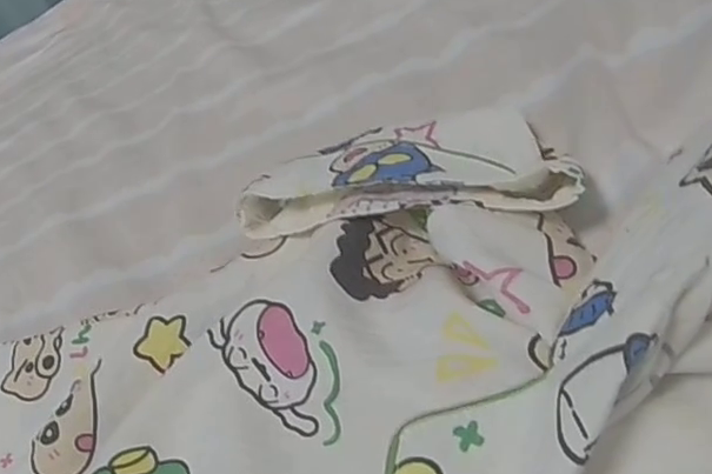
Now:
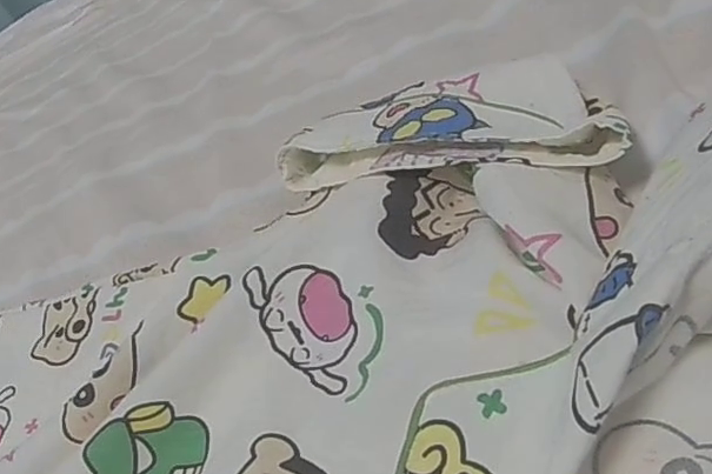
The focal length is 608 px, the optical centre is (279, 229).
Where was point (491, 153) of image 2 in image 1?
[444, 195]
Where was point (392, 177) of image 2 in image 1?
[347, 222]
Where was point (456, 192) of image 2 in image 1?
[409, 239]
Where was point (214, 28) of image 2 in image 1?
[180, 62]
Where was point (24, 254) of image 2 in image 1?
out of view
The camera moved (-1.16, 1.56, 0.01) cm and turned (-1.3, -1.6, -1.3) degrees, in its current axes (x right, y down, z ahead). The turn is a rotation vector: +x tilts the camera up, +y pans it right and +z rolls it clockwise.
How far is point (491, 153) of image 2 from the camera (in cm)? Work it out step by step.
Match in image 1: (444, 195)
Lens distortion: too large to triangulate
Depth by eye ≈ 20.3 cm
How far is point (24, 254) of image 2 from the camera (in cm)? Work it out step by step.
Match in image 1: out of view, so can't triangulate
Depth by eye ≈ 38.4 cm
